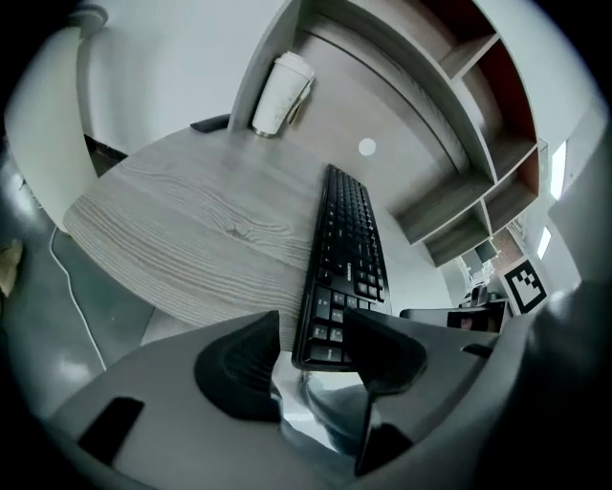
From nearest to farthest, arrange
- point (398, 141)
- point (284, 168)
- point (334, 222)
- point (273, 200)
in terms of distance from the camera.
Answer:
point (334, 222)
point (273, 200)
point (284, 168)
point (398, 141)

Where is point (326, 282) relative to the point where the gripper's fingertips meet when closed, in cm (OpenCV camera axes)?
(1.0, -1.5, 2.5)

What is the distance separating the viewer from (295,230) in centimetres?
19.9

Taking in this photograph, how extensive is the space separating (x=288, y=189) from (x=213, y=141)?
17.2cm

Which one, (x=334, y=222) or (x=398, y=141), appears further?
(x=398, y=141)

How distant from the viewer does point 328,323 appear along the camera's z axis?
11.8 centimetres

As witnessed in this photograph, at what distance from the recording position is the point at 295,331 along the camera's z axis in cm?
12.6

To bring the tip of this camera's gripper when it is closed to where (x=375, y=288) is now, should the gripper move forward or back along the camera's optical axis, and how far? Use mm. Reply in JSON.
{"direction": "forward", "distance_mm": 58}

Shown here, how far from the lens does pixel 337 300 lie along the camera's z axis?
5.08 inches

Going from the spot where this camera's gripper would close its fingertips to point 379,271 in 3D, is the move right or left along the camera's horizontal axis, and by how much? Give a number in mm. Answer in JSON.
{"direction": "right", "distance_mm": 84}

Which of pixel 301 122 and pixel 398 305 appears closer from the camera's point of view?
pixel 398 305

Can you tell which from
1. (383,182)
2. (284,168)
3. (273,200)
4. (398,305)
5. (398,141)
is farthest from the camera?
(383,182)

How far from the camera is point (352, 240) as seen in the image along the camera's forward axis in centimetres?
17.9

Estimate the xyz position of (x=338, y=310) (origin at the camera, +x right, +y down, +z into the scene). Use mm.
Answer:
(28, 63, 125)

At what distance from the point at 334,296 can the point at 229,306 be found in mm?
96

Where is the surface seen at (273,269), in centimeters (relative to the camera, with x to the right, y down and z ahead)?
(-3.8, 2.9, 15.2)

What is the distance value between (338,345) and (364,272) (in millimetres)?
96

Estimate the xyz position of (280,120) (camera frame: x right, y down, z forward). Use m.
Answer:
(-0.066, -0.299, 0.288)

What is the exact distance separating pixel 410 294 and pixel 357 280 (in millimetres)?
221

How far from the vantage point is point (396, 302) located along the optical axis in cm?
23.3

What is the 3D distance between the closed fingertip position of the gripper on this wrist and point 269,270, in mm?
67

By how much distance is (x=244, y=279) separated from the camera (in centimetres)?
13.1

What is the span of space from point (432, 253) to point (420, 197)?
319mm

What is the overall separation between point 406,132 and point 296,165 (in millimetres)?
320

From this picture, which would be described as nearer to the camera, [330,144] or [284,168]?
[284,168]

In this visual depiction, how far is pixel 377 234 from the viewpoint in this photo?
217mm

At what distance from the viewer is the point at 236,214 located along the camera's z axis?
0.162 m
